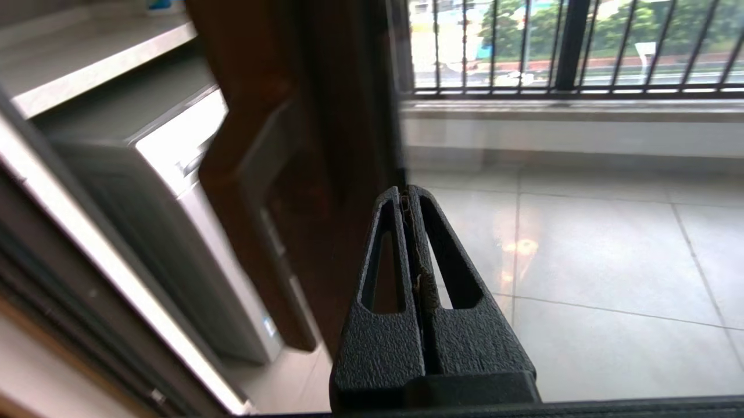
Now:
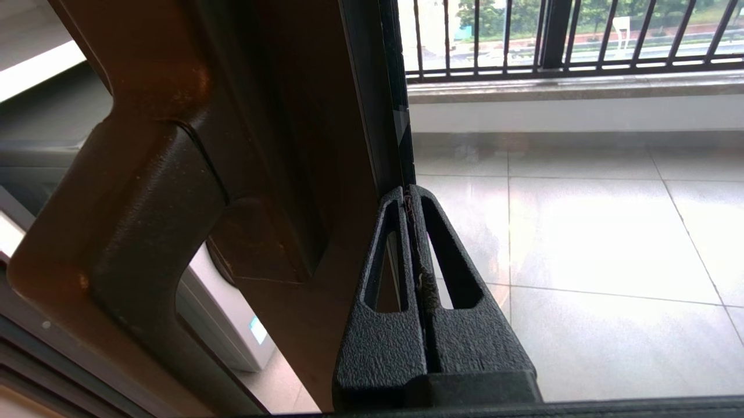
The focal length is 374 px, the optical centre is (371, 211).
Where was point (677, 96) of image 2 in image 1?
[687, 122]
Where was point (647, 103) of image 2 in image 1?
[657, 127]
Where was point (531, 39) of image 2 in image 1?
[549, 61]
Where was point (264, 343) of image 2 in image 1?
[274, 337]
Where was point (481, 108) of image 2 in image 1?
[495, 125]
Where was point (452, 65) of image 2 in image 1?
[469, 83]
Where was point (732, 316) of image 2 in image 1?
[732, 338]
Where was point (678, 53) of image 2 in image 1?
[689, 81]
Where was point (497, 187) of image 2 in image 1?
[505, 202]
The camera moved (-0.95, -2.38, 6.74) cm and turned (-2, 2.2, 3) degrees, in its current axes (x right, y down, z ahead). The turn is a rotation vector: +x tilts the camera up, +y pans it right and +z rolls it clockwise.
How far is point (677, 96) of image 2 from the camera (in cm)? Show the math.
In image 1: (687, 122)
Lens distortion: small
Without the rotation = (687, 122) rotated by (2, -2.2, -3) degrees = (661, 95)
Shift in x = 661 − 677 = -16 px
Pixels from centre = 661 − 371 = 290 px
Depth = (focal length × move right − pixels from centre × move ahead) ÷ shift = (374 × (-0.95) − 290 × 6.74) ÷ (-16) = (-355.3 − 1954.6) ÷ (-16) = -2309.9 ÷ (-16) = 144.4 cm
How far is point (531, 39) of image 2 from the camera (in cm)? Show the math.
In image 1: (549, 61)
Lens distortion: small
Without the rotation = (549, 61) rotated by (2, -2.2, -3) degrees = (526, 40)
Shift in x = 526 − 531 = -5 px, too small to triangulate
Estimated depth ≈ 159.7 cm
